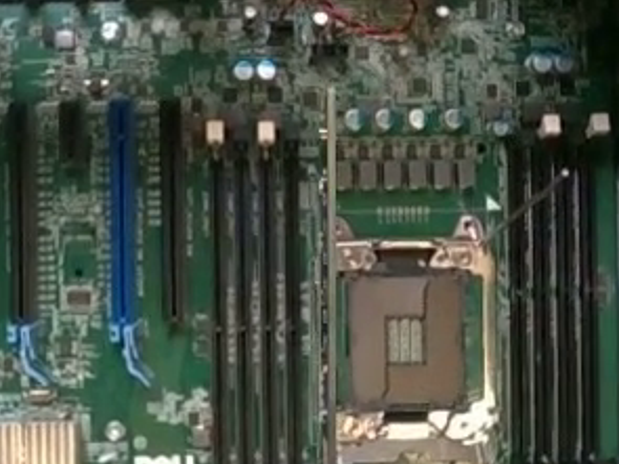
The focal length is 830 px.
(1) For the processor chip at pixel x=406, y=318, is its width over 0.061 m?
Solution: No.
